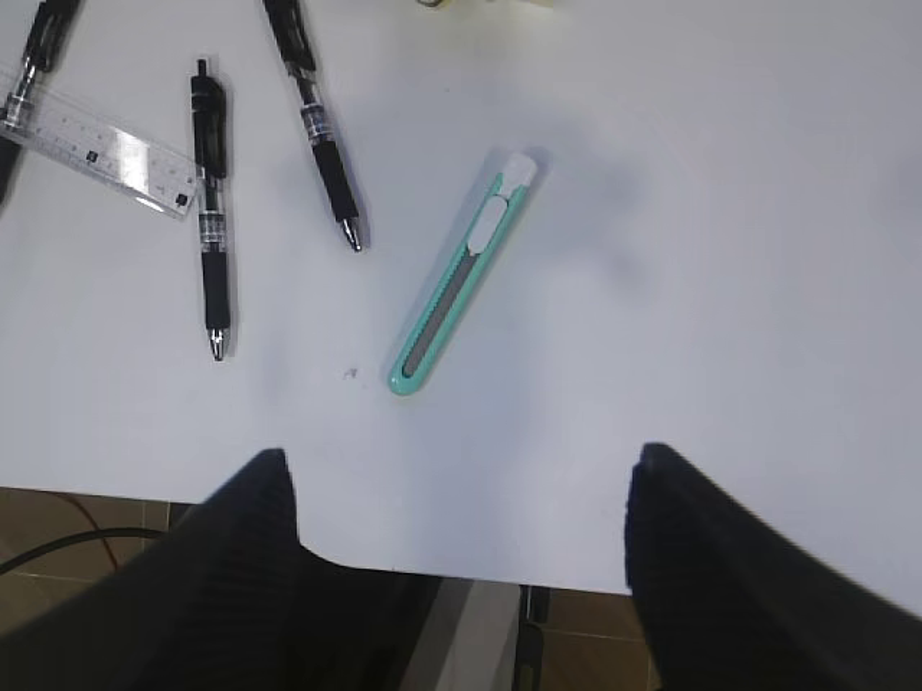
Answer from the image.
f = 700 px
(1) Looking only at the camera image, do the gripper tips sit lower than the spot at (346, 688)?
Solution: No.
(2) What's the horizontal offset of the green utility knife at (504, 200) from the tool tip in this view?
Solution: Right: 1.0 inches.
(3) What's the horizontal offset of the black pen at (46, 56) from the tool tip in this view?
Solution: Left: 8.0 inches.
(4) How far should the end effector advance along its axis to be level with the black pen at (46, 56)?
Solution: Approximately 11.4 inches.
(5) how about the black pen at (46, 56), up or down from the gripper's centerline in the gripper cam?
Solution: Up.
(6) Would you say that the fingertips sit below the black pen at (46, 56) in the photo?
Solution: Yes.
